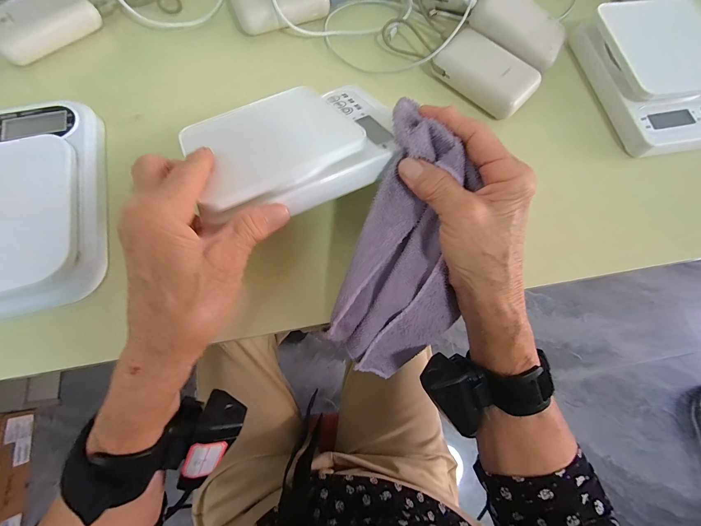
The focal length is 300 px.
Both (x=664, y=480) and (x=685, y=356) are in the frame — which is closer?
(x=664, y=480)

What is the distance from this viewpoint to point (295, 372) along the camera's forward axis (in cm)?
98.2

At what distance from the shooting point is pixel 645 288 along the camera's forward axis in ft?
3.297

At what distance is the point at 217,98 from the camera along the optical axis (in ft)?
1.107

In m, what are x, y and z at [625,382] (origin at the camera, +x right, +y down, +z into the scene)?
(0.867, 0.376, 0.953)

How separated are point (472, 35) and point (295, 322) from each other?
1.144 ft

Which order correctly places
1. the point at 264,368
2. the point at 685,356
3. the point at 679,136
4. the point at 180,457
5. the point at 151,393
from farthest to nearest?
the point at 685,356 > the point at 264,368 > the point at 679,136 > the point at 180,457 > the point at 151,393

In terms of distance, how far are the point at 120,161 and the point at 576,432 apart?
121.8cm

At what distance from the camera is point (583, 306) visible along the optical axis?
1.015m

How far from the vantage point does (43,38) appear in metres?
0.315

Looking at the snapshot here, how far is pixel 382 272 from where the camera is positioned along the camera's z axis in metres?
0.245

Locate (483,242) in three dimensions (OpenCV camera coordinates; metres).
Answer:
(0.085, -0.013, 0.192)

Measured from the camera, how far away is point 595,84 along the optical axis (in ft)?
1.093

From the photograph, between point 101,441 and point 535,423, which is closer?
point 101,441

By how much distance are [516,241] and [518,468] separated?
0.189 m

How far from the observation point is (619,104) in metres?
0.311

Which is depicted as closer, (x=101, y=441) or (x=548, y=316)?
(x=101, y=441)

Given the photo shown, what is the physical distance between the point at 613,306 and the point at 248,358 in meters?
1.171

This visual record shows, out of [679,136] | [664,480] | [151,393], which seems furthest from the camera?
[664,480]

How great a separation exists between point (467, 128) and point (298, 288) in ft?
0.575

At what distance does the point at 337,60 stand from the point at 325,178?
21.2 centimetres

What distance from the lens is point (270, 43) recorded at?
0.349 metres

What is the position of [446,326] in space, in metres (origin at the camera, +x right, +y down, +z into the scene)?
(0.083, 0.055, 0.261)
